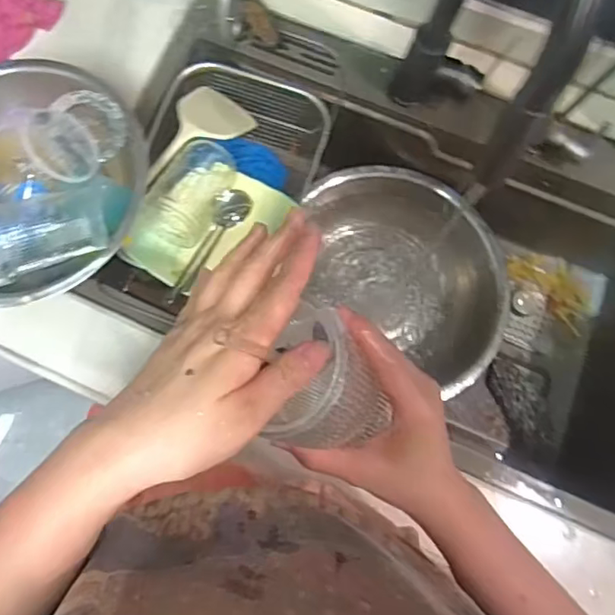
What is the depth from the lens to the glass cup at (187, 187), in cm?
70.4
